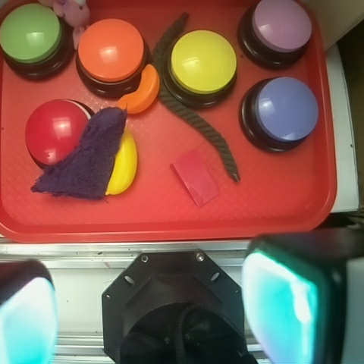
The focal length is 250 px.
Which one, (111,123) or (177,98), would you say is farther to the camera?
(177,98)

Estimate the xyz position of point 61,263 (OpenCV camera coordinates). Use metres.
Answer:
(-0.138, 0.094, 0.270)

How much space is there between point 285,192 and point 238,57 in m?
0.175

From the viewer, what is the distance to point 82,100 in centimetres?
28.4

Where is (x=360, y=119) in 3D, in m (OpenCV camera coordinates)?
(0.227, -0.079, 0.325)

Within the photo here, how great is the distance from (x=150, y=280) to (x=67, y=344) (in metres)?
0.133

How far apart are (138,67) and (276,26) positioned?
166 mm

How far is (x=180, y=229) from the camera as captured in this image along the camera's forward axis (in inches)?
11.19

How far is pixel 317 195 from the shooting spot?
31.1 cm

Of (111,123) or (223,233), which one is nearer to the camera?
(111,123)

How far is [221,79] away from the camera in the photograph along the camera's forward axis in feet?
0.898

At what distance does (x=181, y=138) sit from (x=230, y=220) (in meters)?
0.111

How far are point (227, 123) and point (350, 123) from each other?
167 mm

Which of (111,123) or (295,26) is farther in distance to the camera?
(295,26)

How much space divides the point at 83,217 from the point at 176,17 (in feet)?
0.888

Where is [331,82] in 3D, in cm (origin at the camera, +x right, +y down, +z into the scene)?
(19.6, -13.0, 33.3)

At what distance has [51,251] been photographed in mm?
269

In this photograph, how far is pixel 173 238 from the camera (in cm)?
28.2

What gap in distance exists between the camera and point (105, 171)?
259mm

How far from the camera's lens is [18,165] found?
269mm

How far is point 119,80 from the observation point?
266mm
